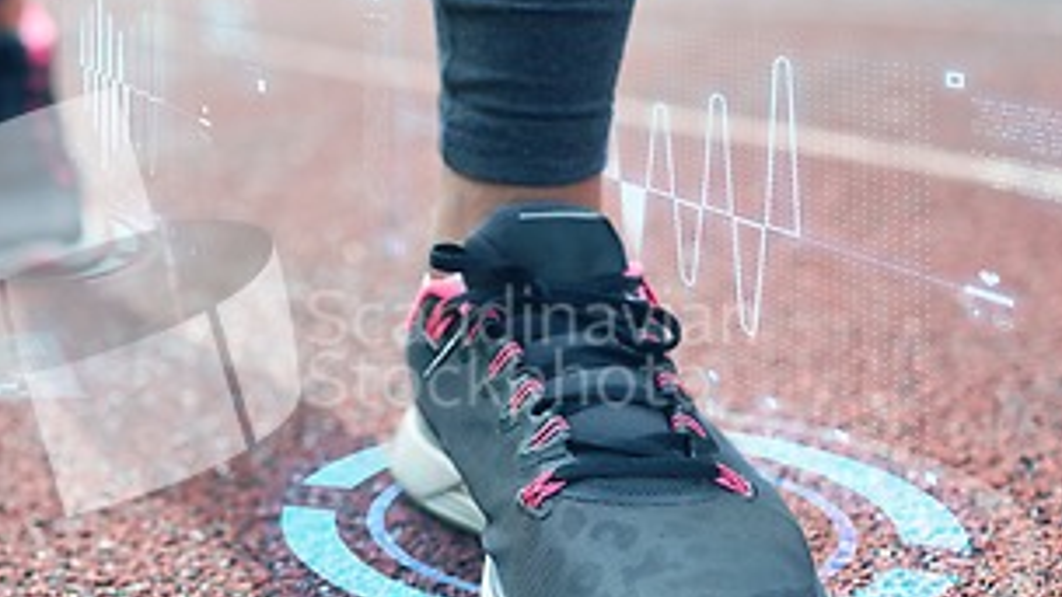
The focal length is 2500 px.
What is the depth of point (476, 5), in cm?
85.3
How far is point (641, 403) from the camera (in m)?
0.84
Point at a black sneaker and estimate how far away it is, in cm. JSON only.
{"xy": [602, 490], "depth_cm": 81.5}
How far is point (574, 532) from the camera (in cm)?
80.4
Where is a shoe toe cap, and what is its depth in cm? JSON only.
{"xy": [668, 591], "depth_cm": 76.9}
